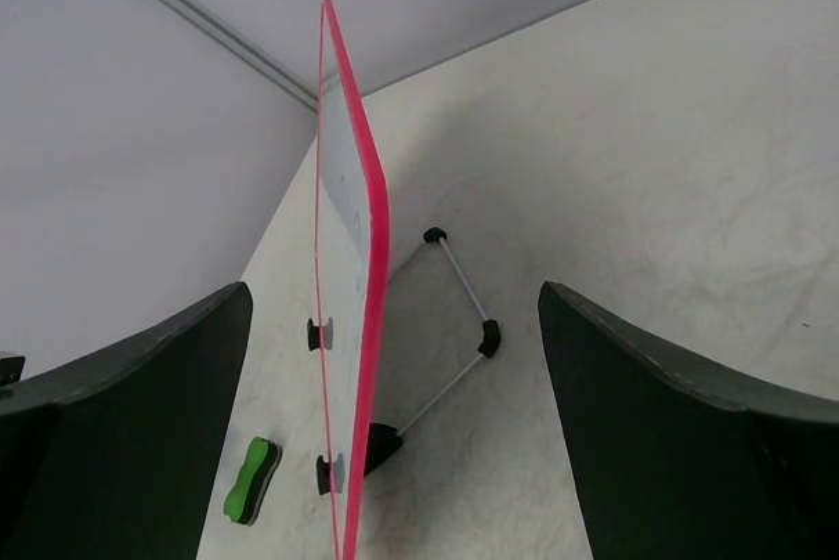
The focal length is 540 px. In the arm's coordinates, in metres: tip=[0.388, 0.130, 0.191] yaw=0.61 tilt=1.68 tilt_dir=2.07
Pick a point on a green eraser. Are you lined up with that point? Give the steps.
Green eraser: at (245, 498)
Where the gripper would land if it went straight down: (705, 487)
Error right in the picture ≈ -0.375 m
Error up in the picture ≈ 0.100 m (as if seen from straight overhead; perspective puts the point's pixel below the landing spot)
Picture right, in the arm's axes = (cos(yaw), sin(yaw)) = (cos(0.61), sin(0.61)) = (0.820, 0.573)
Picture up, in the arm's axes = (-sin(yaw), cos(yaw)) = (-0.573, 0.820)
Move = error right × picture right + error up × picture up = -0.375 × (0.820, 0.573) + 0.100 × (-0.573, 0.820) = (-0.365, -0.133) m
New position = tip + move = (0.388, 0.130) + (-0.365, -0.133) = (0.023, -0.003) m
Distance to move = √((-0.365)² + (-0.133)²) = 0.388 m
Lined up (within 0.02 m)? 0.388 ≥ 0.02, so no
